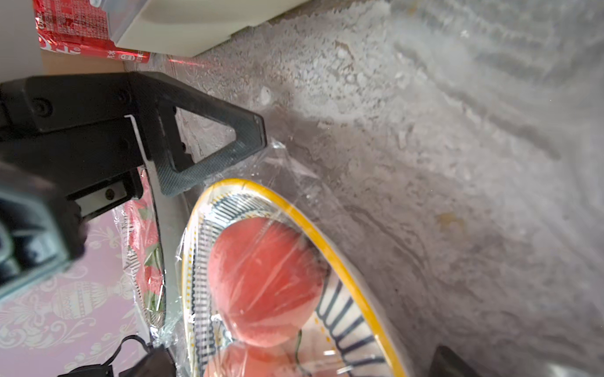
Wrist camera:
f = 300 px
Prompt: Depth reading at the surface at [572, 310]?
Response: 7.5 centimetres

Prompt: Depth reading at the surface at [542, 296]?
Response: 7.9 centimetres

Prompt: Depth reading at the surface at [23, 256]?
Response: 6.1 centimetres

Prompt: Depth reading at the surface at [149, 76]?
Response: 15.1 centimetres

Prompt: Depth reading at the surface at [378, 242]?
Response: 11.9 centimetres

